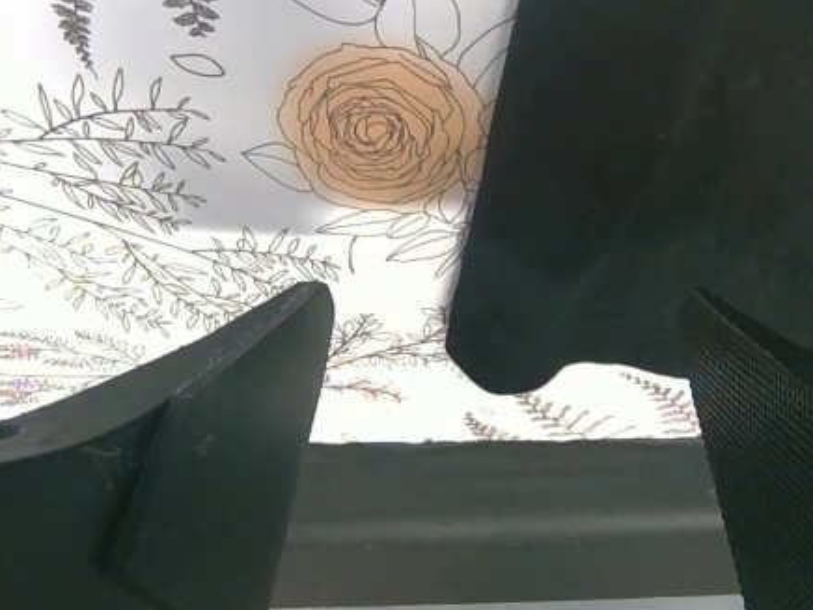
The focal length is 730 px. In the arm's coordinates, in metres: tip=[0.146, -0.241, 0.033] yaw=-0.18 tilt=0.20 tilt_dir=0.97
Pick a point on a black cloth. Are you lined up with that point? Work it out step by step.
Black cloth: pixel (808, 88)
Spot straight below the gripper: (492, 238)
Error right in the picture ≈ 0.061 m
Error up in the picture ≈ 0.039 m
Picture right, in the arm's axes = (cos(yaw), sin(yaw)) = (cos(-0.18), sin(-0.18)) = (0.984, -0.179)
Picture up, in the arm's axes = (-sin(yaw), cos(yaw)) = (0.179, 0.984)
Move = error right · picture right + error up · picture up = 0.061 · (0.984, -0.179) + 0.039 · (0.179, 0.984) = (0.067, 0.027) m
Goal = tip + move = (0.146, -0.241) + (0.067, 0.027) = (0.213, -0.214) m
Distance to move = √(0.067² + 0.027²) = 0.072 m
Lined up (within 0.02 m)? 0.072 ≥ 0.02, so no
